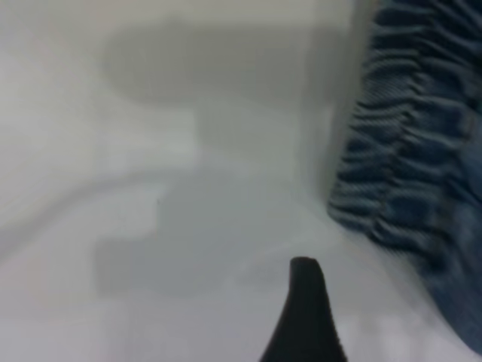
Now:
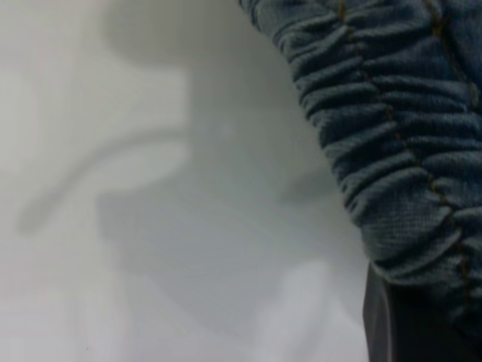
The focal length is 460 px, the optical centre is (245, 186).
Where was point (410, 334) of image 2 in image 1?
on the gripper
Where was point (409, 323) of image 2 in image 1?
on the gripper
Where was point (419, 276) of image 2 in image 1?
on the gripper
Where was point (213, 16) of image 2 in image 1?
out of view
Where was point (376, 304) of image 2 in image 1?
on the gripper
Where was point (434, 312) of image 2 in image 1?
on the gripper
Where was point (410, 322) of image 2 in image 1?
on the gripper
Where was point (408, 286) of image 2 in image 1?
on the gripper
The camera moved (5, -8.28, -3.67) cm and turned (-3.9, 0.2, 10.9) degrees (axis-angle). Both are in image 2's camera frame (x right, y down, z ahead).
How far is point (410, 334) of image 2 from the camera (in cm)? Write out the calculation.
In image 1: it moves with the camera, so can't triangulate
Depth by eye ≈ 9.0 cm
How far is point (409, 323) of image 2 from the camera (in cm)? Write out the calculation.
In image 1: it moves with the camera, so can't triangulate
Depth by eye ≈ 9.4 cm
